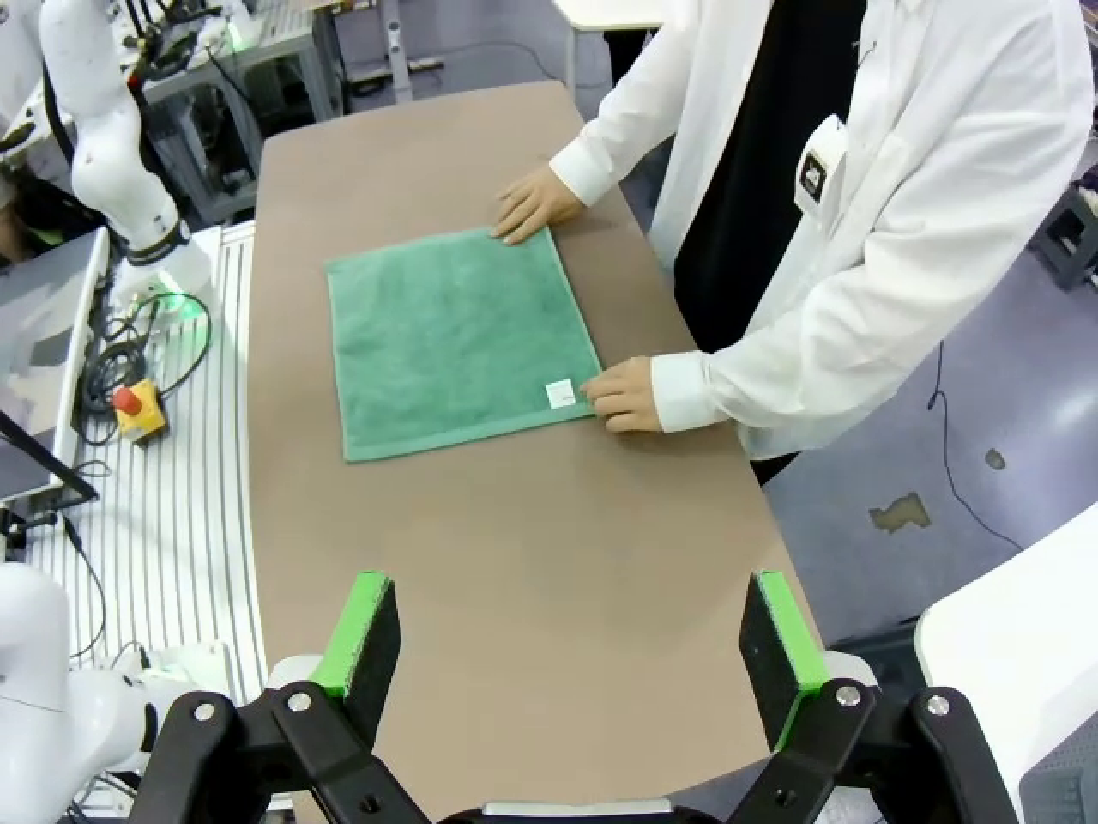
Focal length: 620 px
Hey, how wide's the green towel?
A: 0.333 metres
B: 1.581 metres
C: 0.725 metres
A
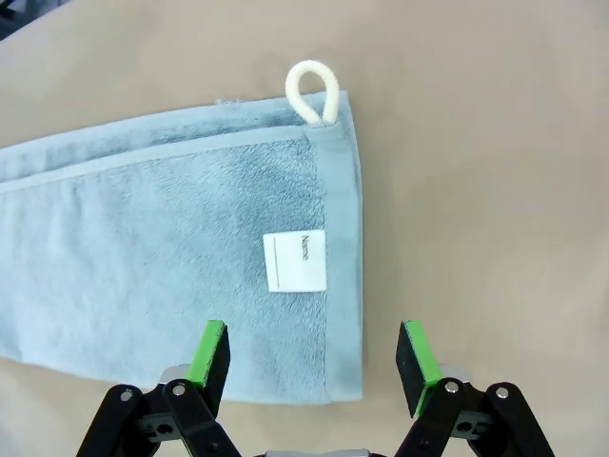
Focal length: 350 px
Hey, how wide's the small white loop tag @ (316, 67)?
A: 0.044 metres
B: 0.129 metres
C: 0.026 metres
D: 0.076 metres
C
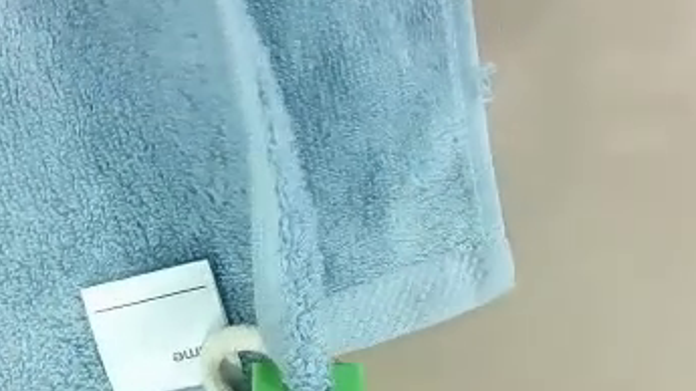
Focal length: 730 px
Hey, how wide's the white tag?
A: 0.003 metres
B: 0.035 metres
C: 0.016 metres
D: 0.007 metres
B
